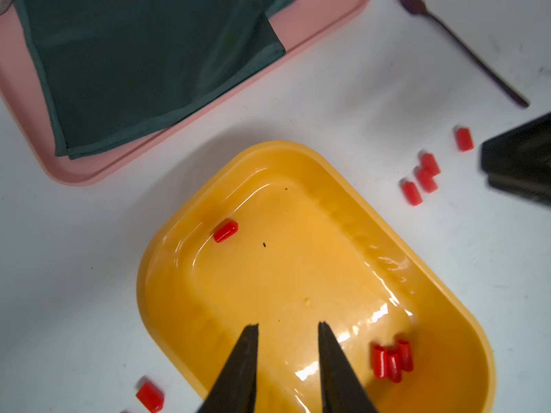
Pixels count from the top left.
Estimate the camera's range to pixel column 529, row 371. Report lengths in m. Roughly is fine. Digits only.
0.22

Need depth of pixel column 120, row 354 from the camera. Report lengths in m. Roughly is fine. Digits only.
0.21

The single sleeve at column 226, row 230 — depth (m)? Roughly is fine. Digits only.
0.22

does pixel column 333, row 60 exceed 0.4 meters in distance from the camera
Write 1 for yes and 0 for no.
0

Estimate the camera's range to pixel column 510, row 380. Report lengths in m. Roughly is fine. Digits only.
0.22

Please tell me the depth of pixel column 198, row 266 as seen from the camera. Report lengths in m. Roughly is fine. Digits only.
0.22

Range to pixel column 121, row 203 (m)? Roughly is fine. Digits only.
0.23

